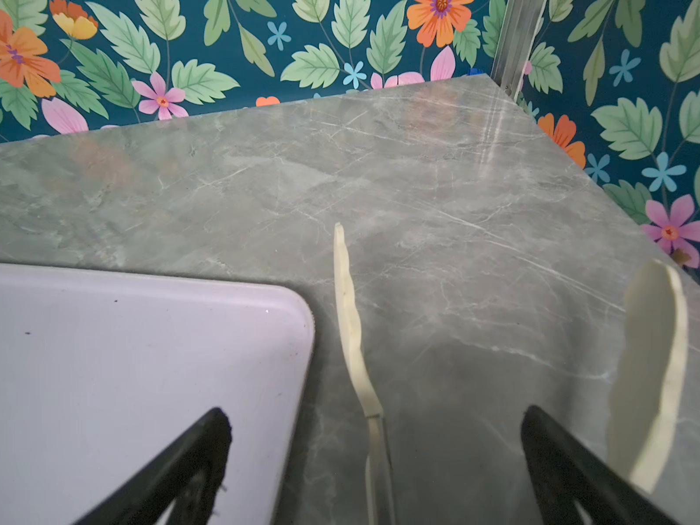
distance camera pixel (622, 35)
25.7 centimetres

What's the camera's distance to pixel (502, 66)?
38.5 centimetres

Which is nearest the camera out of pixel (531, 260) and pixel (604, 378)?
pixel (604, 378)

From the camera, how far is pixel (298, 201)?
26.4 centimetres

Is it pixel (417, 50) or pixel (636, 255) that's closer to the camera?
pixel (636, 255)

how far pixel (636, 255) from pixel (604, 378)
10.1 centimetres

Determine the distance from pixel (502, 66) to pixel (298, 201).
34.7 centimetres

